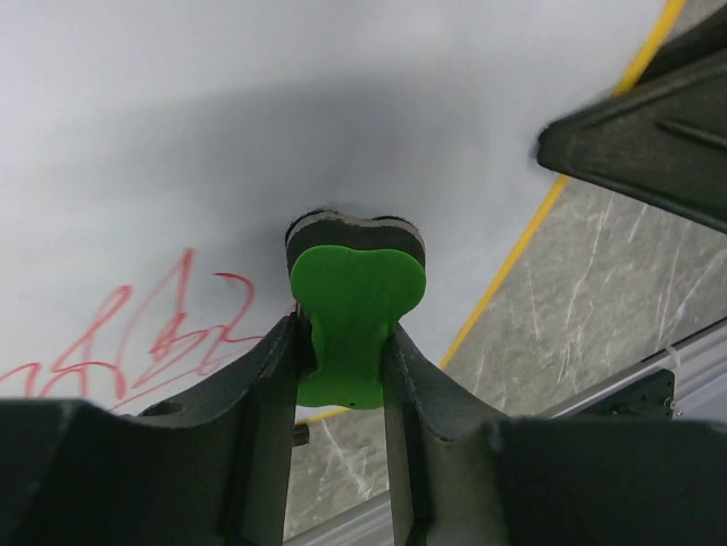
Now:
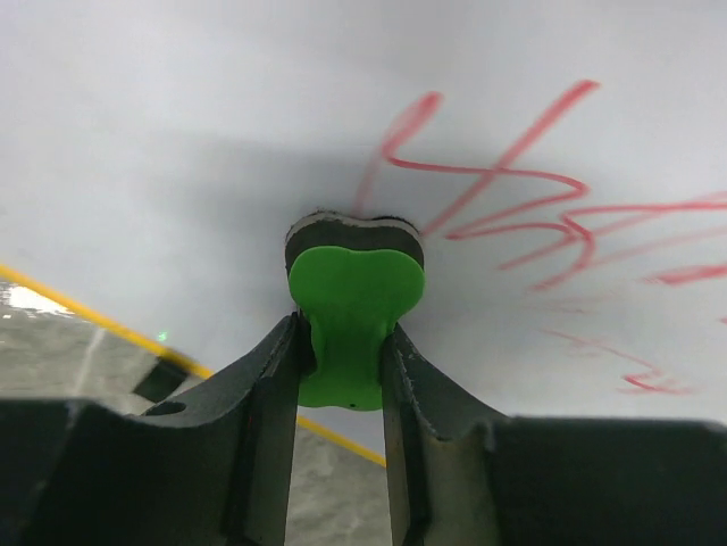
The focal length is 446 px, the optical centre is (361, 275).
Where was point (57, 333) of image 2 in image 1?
out of view
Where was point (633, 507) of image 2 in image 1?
on the gripper
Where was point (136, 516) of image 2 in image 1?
on the gripper
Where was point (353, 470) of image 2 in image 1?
hidden
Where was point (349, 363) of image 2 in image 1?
moved
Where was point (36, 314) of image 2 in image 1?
out of view
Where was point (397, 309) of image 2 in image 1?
moved
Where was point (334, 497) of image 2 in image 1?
hidden
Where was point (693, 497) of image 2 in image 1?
on the gripper
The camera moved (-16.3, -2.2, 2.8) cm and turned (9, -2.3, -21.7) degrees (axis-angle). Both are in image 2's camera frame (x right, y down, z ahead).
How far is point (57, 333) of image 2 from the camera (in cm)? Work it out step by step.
Same point in image 1: out of view, so can't triangulate
Depth ~ 19.3 cm
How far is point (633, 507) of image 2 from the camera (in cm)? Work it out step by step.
Same point in image 1: it moves with the camera, so can't triangulate
Depth ~ 3.0 cm
